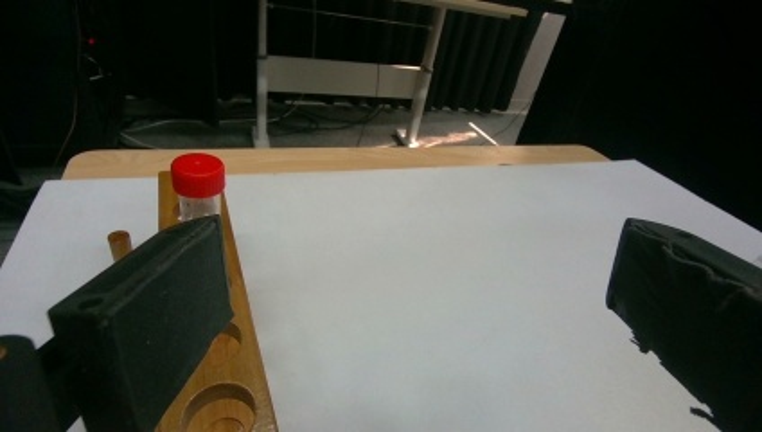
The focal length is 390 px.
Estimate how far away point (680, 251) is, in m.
0.071
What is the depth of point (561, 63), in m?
1.447
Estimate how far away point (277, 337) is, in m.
0.255
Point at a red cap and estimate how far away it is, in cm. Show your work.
Location: (196, 166)
Opposite edges: (197, 153), (197, 197)
Apparent size = 197 − 153 = 44 px
True size ≈ 1.9 cm
Distance from the camera = focal length × true size ÷ apparent size = 390 × 1.9 ÷ 44 = 16.8 cm
